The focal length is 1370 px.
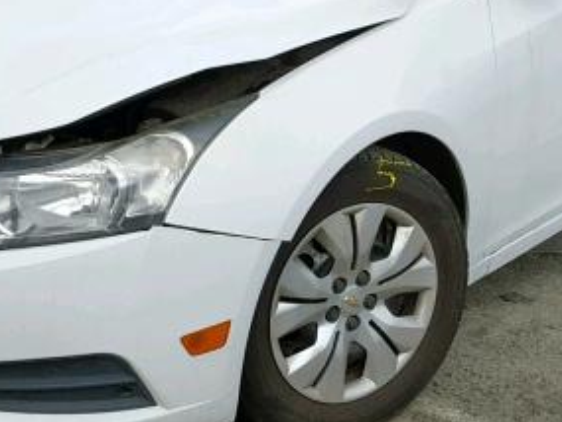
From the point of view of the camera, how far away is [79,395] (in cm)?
287

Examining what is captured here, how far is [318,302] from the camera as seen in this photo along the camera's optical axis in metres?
3.14

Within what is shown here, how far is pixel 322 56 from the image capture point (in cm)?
312

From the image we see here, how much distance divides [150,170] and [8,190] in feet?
0.96

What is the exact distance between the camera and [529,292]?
4269 millimetres

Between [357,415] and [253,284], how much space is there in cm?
55

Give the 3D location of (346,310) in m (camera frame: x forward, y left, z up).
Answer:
(3.21, -0.15, -0.23)

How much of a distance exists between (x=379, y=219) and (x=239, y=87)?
1.54ft

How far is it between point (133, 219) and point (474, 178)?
107cm

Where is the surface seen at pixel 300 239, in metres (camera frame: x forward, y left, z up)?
(3.03, -0.04, -0.06)

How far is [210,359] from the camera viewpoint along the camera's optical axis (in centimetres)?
292

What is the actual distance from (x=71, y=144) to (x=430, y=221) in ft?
3.02

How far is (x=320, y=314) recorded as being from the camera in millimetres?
3158

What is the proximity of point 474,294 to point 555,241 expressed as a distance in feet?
2.03

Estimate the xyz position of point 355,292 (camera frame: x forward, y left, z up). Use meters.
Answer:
(3.22, -0.17, -0.19)

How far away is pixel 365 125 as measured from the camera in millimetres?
3089

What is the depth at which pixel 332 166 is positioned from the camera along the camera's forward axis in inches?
118

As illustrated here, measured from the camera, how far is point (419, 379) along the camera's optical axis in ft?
11.2
